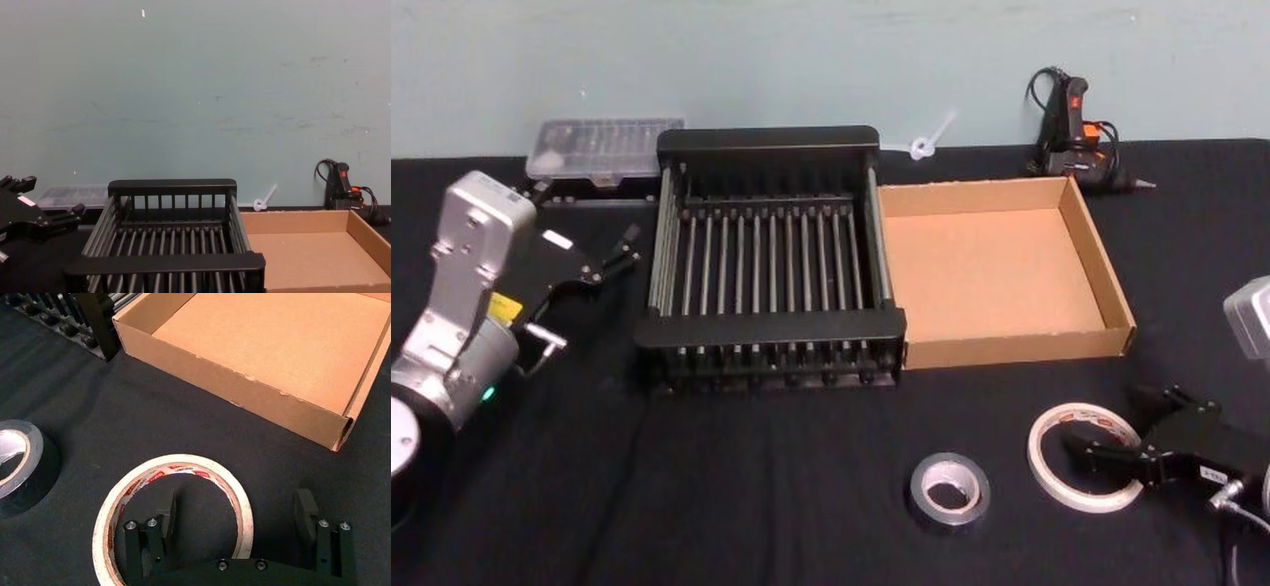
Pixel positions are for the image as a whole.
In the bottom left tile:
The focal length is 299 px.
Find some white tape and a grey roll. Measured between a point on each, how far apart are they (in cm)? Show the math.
White tape: at (207, 471), depth ≈ 19.6 cm
Grey roll: at (33, 466), depth ≈ 18.2 cm
Difference in the image plane ≈ 10.7 cm
Depth difference = 19.6 − 18.2 = 1.4 cm
Total distance = √(difference in the image plane² + depth difference²) = √(10.7² + 1.4²) = 10.8 cm
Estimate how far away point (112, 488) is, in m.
0.196
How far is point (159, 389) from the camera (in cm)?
24.6
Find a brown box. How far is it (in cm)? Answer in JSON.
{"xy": [230, 384], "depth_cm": 21.6}
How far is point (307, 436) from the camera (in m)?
0.211
